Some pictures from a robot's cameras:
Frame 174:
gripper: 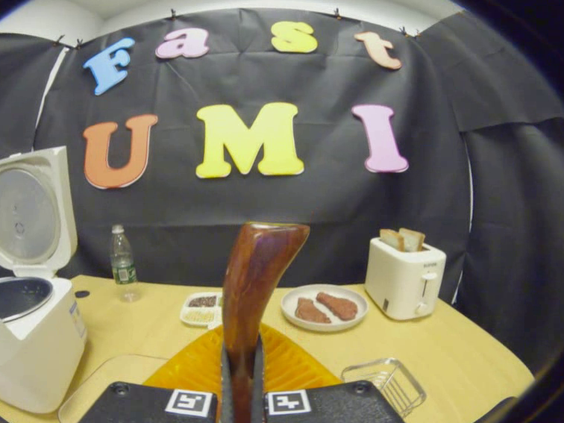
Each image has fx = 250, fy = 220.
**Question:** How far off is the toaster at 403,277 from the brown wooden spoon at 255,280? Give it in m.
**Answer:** 0.459 m

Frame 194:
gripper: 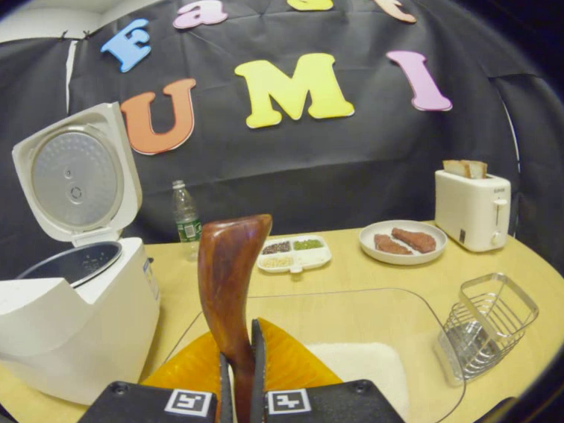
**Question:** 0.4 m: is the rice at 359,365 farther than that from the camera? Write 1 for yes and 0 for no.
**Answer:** 0

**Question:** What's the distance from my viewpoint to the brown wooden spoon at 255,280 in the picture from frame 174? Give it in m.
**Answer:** 0.081 m

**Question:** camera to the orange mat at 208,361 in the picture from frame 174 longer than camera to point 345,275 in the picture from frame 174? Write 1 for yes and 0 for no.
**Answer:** 0

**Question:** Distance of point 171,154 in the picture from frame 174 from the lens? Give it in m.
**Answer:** 0.726 m

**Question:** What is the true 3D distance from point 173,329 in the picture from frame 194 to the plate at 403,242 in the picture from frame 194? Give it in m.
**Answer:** 0.539 m

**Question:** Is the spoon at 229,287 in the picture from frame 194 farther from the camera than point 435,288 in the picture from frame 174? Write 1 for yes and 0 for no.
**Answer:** 0

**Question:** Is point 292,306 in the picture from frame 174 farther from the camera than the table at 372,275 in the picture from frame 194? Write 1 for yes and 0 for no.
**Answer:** 1

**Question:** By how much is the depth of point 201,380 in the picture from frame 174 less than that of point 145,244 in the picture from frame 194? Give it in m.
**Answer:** 0.737 m

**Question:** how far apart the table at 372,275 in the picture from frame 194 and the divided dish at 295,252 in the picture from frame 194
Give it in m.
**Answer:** 0.194 m

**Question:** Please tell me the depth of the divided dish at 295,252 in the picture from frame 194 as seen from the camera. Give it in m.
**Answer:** 0.541 m

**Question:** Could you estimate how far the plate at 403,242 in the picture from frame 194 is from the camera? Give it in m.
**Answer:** 0.529 m

